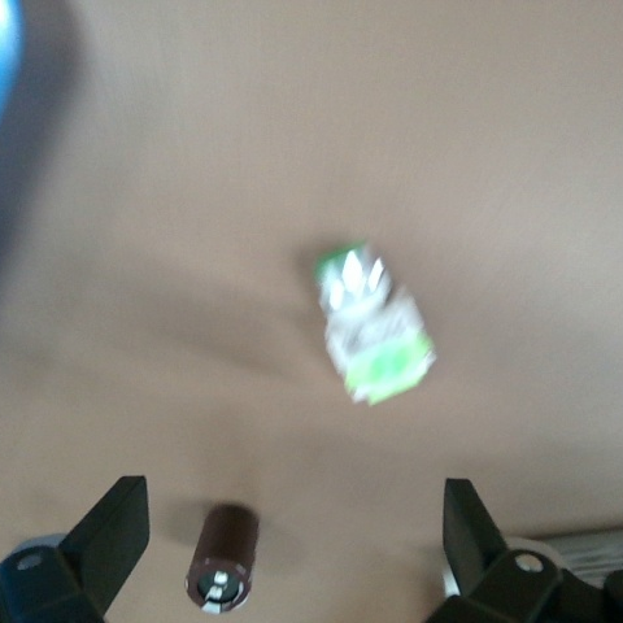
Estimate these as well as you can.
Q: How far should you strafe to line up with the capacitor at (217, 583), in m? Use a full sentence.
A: The left-right offset of the capacitor at (217, 583) with respect to the end effector is 0.038 metres left.
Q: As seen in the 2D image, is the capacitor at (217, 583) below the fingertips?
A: Yes.
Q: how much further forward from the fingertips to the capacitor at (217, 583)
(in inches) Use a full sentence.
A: For the fingertips to be even with the capacitor at (217, 583), the arm must advance 1.9 inches.
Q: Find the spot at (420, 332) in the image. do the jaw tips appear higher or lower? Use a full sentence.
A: In the image, the jaw tips appear lower than the spot at (420, 332).
